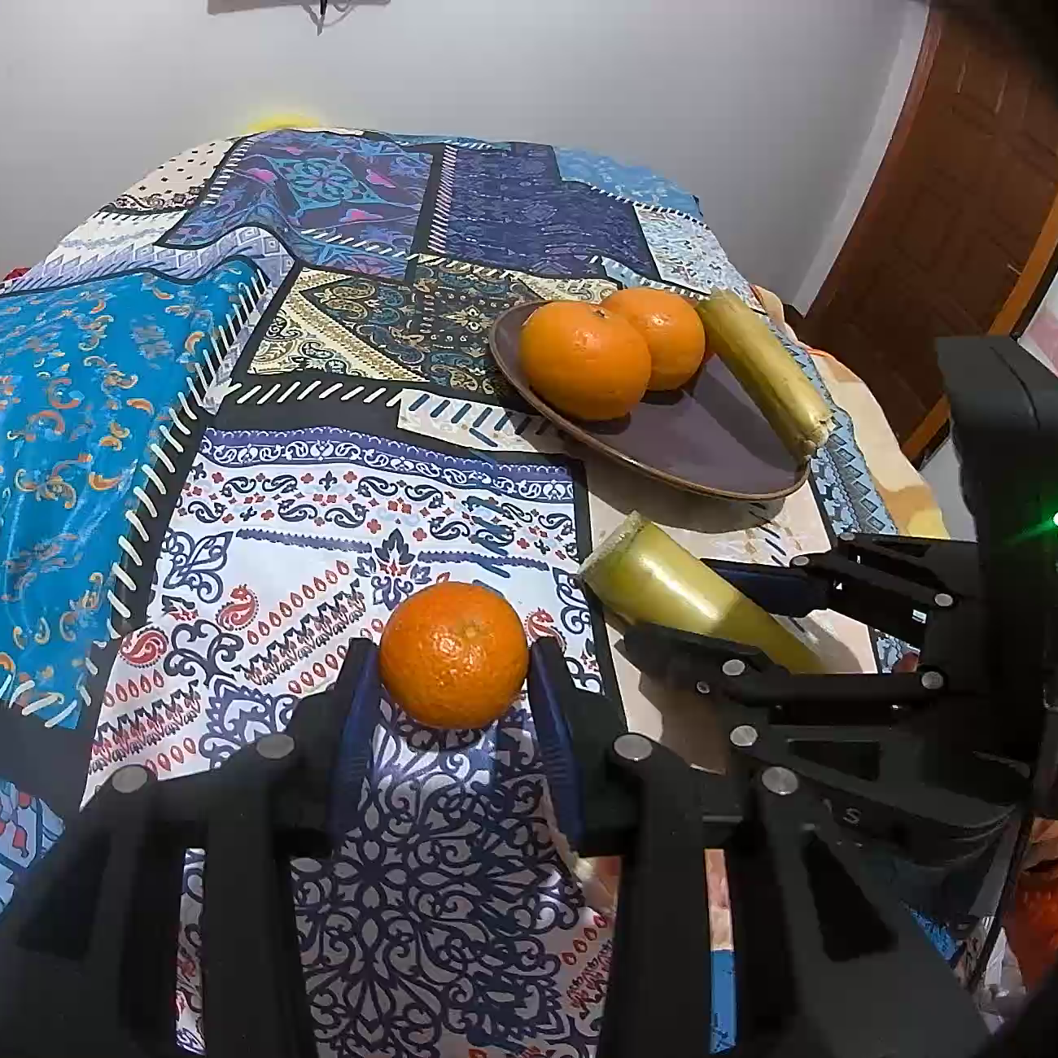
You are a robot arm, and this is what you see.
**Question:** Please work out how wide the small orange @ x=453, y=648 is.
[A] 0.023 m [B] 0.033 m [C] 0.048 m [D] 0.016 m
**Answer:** B

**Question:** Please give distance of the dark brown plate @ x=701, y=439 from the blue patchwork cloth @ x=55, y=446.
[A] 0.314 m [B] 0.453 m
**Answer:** A

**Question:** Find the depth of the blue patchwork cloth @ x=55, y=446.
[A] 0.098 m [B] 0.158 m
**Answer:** B

